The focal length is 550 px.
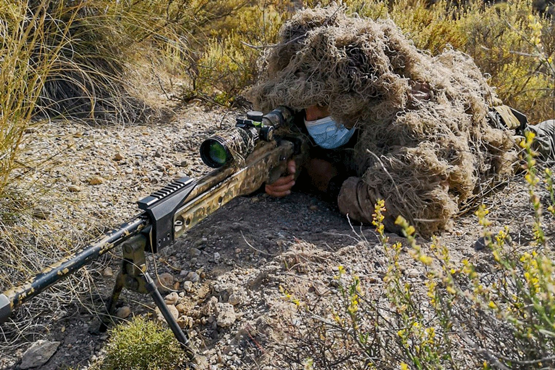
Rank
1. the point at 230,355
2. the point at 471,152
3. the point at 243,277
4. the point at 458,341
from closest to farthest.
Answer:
the point at 458,341
the point at 230,355
the point at 243,277
the point at 471,152

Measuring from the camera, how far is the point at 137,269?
2.35 meters

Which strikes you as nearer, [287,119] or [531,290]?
[531,290]

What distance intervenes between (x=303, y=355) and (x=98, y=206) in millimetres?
1803

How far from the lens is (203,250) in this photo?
314cm

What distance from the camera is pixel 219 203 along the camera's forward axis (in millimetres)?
2752

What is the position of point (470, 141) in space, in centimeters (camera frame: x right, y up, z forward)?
(122, 27, 346)

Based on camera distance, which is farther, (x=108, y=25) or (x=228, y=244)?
(x=108, y=25)

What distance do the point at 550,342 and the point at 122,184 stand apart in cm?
287

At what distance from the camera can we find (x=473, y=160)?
3.41 meters

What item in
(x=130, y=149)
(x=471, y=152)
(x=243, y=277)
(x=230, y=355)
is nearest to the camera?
(x=230, y=355)

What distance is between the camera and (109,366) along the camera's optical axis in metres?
2.30

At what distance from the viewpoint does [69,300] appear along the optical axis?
2.81 m

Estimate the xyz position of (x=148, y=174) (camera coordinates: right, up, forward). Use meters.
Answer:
(-0.92, 0.08, 3.89)

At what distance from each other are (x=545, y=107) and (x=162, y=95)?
11.7 ft

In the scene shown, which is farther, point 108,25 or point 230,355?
point 108,25

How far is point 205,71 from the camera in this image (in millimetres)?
5363

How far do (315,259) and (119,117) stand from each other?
251cm

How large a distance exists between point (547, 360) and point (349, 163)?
7.28ft

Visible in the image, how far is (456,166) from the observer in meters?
3.17

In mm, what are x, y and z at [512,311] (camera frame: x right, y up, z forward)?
(708, -382, 1648)

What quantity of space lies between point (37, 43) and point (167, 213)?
176 centimetres

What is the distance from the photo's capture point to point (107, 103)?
4.51 metres
